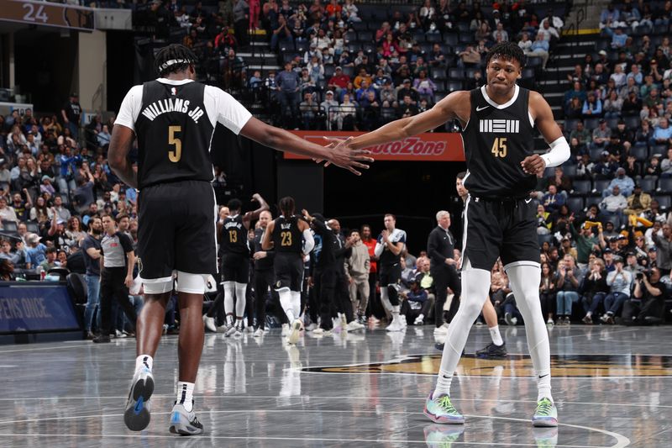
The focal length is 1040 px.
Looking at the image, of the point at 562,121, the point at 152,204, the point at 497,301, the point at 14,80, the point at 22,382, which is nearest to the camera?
the point at 152,204

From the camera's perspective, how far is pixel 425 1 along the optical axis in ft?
106

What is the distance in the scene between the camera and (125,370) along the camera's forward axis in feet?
36.1

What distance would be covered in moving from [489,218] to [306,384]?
117 inches

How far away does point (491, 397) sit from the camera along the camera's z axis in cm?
783

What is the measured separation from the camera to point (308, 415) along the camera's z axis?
22.4 feet

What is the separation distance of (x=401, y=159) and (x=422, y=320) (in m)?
6.65

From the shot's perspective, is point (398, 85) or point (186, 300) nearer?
point (186, 300)

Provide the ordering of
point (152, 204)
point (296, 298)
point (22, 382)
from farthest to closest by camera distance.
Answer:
point (296, 298) → point (22, 382) → point (152, 204)

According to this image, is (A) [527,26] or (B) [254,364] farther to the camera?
(A) [527,26]

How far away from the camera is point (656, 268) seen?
20.0 m

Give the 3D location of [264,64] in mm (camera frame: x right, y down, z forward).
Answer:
(-2045, -4545, 29531)

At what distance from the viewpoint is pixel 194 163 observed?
20.3 ft

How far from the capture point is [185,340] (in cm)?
623

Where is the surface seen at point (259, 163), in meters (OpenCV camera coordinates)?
(-2.01, -1.58, 27.14)

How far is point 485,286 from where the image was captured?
22.1ft

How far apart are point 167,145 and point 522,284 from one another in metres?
2.41

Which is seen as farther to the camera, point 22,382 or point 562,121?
point 562,121

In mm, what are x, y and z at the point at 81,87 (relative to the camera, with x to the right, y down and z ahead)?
(-7848, -4203, 32031)

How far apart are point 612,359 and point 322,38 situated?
19901 mm

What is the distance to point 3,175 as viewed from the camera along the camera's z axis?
910 inches

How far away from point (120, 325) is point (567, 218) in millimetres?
10611

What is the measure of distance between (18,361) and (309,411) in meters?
6.72
